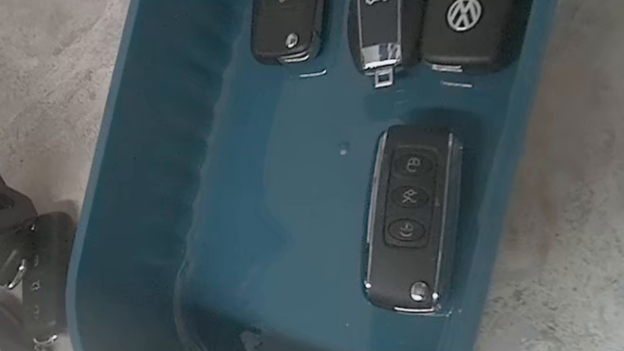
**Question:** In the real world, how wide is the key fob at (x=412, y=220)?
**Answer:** 32 mm

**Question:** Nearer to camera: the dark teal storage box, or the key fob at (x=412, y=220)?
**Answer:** the key fob

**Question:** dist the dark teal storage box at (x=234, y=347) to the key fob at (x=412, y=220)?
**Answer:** 105 mm

